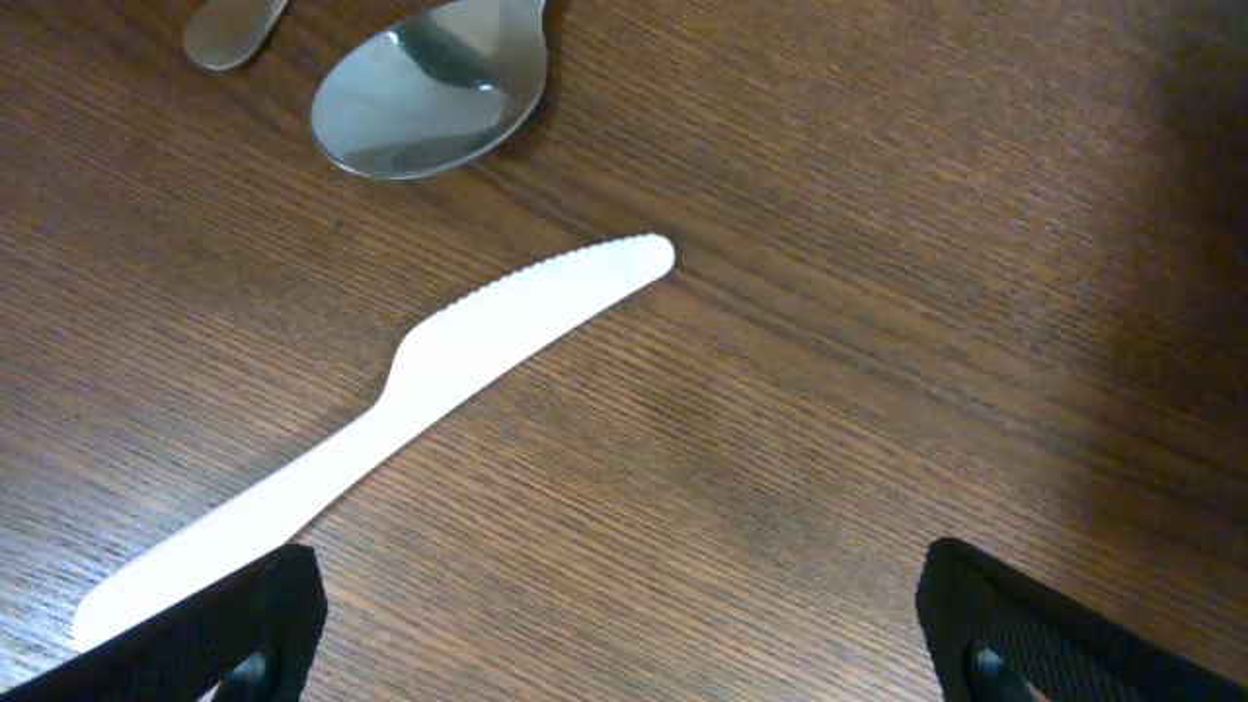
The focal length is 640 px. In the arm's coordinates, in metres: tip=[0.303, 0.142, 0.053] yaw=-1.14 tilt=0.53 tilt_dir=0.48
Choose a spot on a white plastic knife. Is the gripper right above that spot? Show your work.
White plastic knife: at (492, 330)
Spot straight below the gripper: (629, 505)
Error right in the picture ≈ -0.035 m
Error up in the picture ≈ 0.044 m
Picture right, in the arm's axes = (cos(yaw), sin(yaw)) = (cos(-1.14), sin(-1.14)) = (0.418, -0.909)
Picture up, in the arm's axes = (-sin(yaw), cos(yaw)) = (0.909, 0.418)
Move = error right * picture right + error up * picture up = -0.035 * (0.418, -0.909) + 0.044 * (0.909, 0.418) = (0.025, 0.050) m
Target = tip + move = (0.303, 0.142) + (0.025, 0.050) = (0.328, 0.192) m
Distance to move = sqrt(0.025^2 + 0.050^2) = 0.056 m
Lined up (within 0.02 m)? 0.056 >= 0.02, so no
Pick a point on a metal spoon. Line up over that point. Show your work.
Metal spoon: at (431, 94)
Spot straight below the gripper: (629, 505)
Error right in the picture ≈ -0.048 m
Error up in the picture ≈ 0.098 m
Picture right, in the arm's axes = (cos(yaw), sin(yaw)) = (cos(-1.14), sin(-1.14)) = (0.418, -0.909)
Picture up, in the arm's axes = (-sin(yaw), cos(yaw)) = (0.909, 0.418)
Move = error right * picture right + error up * picture up = -0.048 * (0.418, -0.909) + 0.098 * (0.909, 0.418) = (0.069, 0.085) m
Target = tip + move = (0.303, 0.142) + (0.069, 0.085) = (0.372, 0.227) m
Distance to move = sqrt(0.069^2 + 0.085^2) = 0.109 m
Lined up before the move (within 0.02 m)? 0.109 >= 0.02, so no
